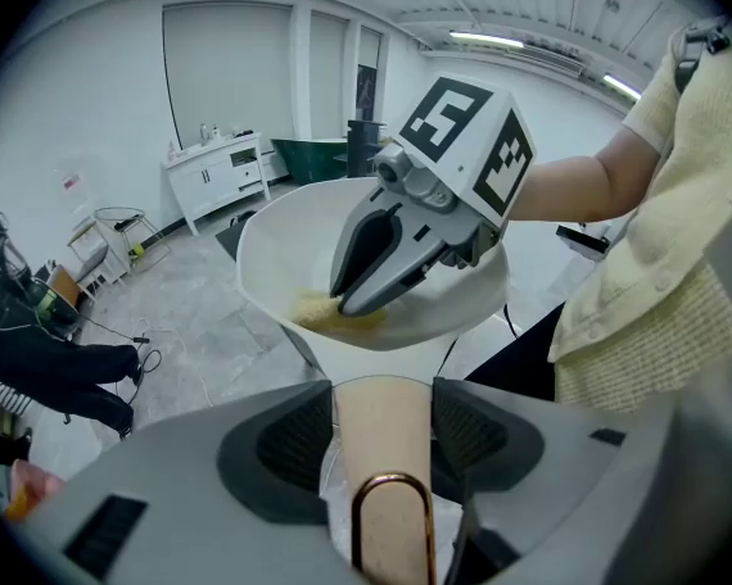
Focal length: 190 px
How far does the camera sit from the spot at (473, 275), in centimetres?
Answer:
21.3 cm.
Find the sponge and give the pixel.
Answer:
(313, 311)
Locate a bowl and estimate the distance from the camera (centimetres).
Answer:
(280, 239), 24.8 cm
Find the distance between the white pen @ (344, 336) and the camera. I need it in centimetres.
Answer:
Not in the image.
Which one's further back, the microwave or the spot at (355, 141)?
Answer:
No microwave visible.
